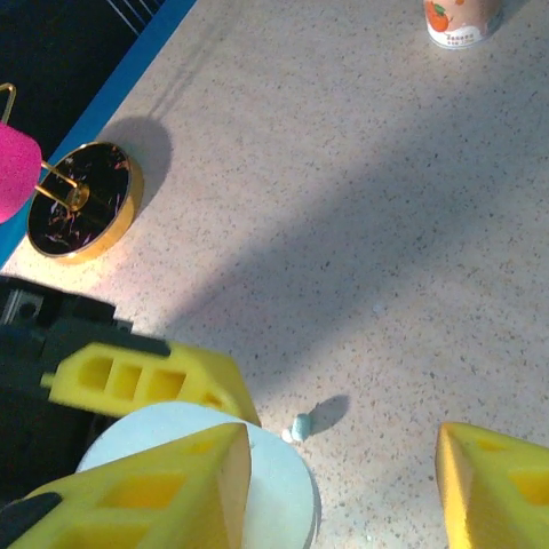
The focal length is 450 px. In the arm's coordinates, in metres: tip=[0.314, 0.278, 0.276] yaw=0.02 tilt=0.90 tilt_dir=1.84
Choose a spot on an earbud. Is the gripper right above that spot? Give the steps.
Earbud: at (297, 429)
Spot straight below the gripper: (449, 460)
Gap right in the image ~ -0.114 m
Gap up in the image ~ 0.025 m
Image right, in the arm's axes = (cos(yaw), sin(yaw)) = (cos(0.02), sin(0.02)) = (1.000, 0.020)
Image up, in the arm's axes = (-sin(yaw), cos(yaw)) = (-0.020, 1.000)
Move = gap right * image right + gap up * image up = -0.114 * (1.000, 0.020) + 0.025 * (-0.020, 1.000) = (-0.115, 0.023) m
Target = tip + move = (0.314, 0.278) + (-0.115, 0.023) = (0.199, 0.301) m
Distance to move = sqrt((-0.115)**2 + 0.023**2) = 0.117 m
Lined up (within 0.02 m)? 0.117 >= 0.02, so no
